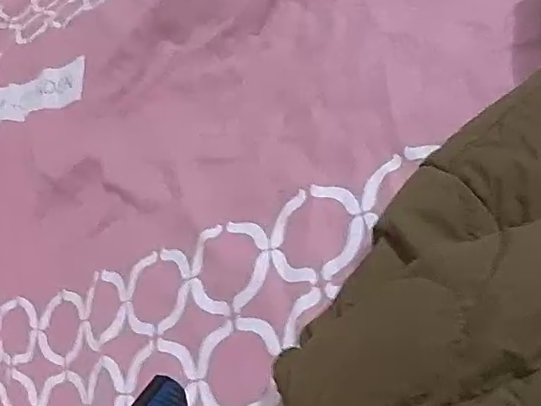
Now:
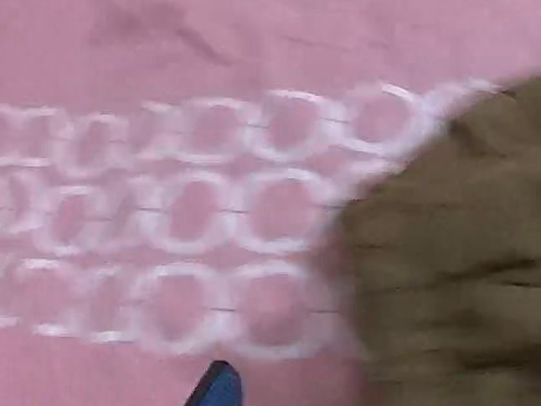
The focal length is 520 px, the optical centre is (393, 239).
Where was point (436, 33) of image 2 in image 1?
[354, 104]
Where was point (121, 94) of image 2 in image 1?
[73, 269]
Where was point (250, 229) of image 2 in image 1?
[215, 398]
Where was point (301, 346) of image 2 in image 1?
out of view
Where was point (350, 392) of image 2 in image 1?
out of view
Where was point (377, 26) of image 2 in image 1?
[290, 117]
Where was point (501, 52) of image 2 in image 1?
[429, 102]
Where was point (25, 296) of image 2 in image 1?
out of view
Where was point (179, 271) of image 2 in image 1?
out of view
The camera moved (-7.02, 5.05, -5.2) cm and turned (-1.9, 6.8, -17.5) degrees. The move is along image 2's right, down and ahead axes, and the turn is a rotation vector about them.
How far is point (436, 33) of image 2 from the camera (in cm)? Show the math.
Same point in image 1: (354, 104)
Lens distortion: too large to triangulate
Estimated depth: about 38.9 cm
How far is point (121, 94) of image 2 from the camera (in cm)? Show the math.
Same point in image 1: (73, 269)
Lens distortion: too large to triangulate
Estimated depth: about 39.7 cm
